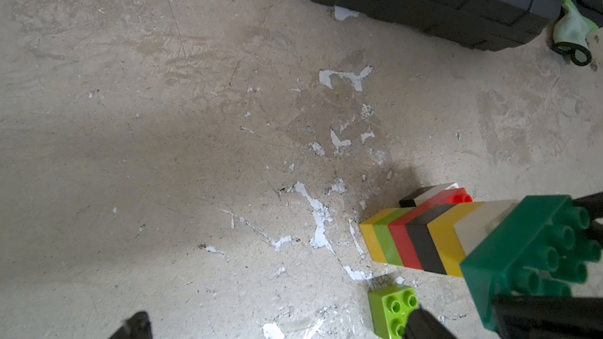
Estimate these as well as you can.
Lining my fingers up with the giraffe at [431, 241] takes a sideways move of 0.090 meters to the right.
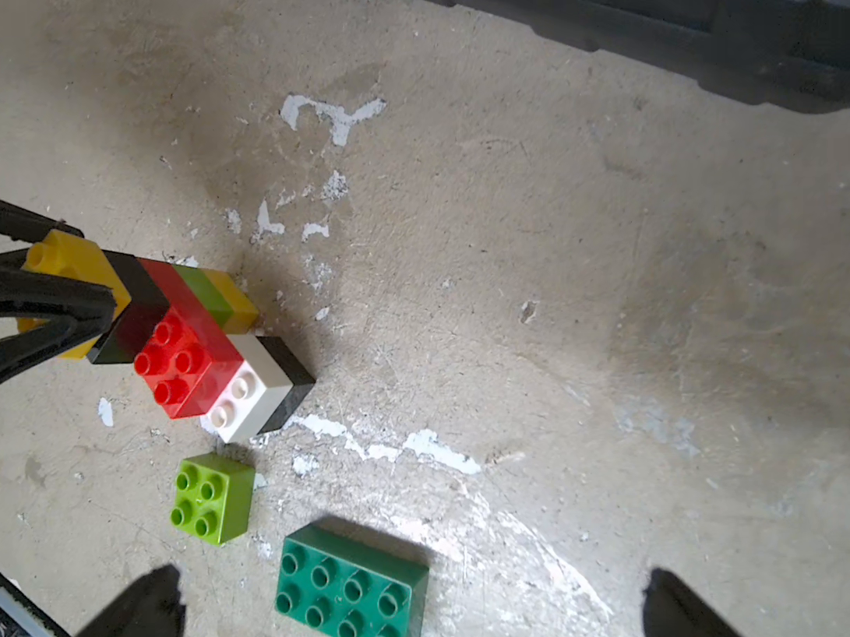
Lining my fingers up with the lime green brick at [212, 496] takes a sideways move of 0.091 meters to the left.
